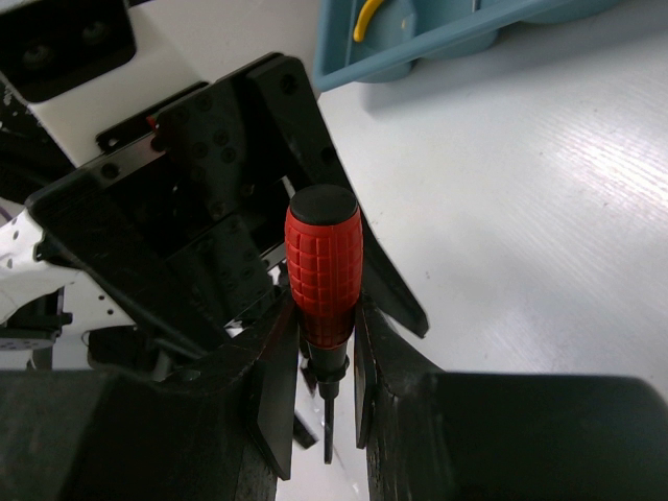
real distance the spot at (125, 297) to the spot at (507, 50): 17.2 inches
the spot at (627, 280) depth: 12.7 inches
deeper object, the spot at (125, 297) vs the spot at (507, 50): The spot at (507, 50)
